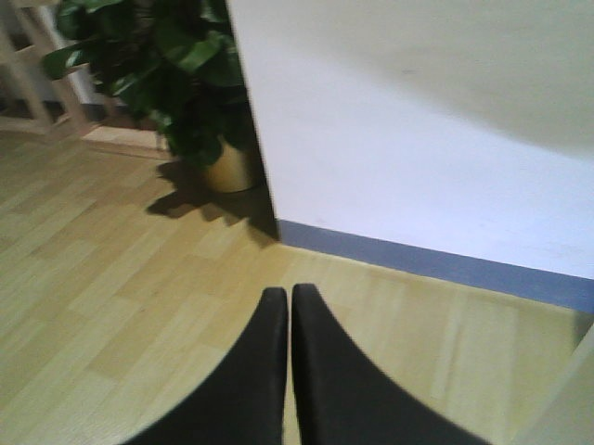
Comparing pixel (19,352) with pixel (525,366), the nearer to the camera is pixel (525,366).
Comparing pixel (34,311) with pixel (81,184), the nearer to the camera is pixel (34,311).
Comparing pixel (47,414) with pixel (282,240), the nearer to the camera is pixel (47,414).
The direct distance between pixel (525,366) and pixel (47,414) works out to 117 centimeters.
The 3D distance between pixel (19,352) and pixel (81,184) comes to 97 centimeters.
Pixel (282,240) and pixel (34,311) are 83 centimeters apart.
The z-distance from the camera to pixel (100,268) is 163 centimeters.
